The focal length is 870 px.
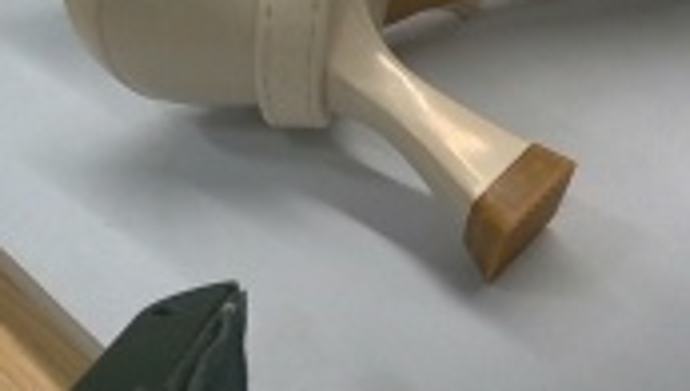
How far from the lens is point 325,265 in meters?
0.13

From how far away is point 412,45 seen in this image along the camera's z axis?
0.16 m

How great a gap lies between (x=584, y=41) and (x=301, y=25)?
0.07 metres

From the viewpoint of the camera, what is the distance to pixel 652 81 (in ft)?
0.49

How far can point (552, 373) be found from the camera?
0.352ft

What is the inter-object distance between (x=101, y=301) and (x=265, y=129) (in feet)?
0.13

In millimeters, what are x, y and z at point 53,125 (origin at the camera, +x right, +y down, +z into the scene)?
(-50, -12, 159)

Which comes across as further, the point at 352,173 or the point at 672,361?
the point at 352,173

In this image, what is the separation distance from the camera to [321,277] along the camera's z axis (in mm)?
124

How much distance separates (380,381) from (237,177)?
47mm

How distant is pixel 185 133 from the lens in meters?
0.15

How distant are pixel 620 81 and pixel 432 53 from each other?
34 millimetres

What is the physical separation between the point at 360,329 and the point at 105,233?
0.04 metres

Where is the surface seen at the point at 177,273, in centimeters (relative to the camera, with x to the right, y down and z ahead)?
(-2.4, 1.2, 12.9)

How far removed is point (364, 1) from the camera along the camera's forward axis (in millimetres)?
123

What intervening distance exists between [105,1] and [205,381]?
0.06m

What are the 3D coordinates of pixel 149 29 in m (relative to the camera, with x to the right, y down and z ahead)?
(-0.026, -0.022, 0.123)

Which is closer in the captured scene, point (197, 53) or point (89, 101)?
point (197, 53)

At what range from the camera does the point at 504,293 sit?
4.64 inches

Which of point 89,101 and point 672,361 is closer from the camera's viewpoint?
point 672,361

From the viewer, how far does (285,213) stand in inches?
5.30
